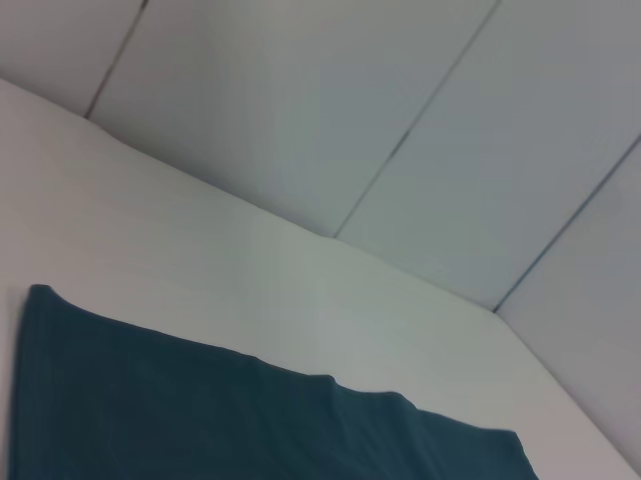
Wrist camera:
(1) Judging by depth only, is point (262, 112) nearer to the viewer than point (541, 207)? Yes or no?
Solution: Yes.
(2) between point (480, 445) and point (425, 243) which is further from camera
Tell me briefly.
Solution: Between point (480, 445) and point (425, 243), the one lying at greater depth is point (425, 243).
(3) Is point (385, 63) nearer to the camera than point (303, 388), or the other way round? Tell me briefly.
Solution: Of point (303, 388) and point (385, 63), the camera is closer to point (303, 388).
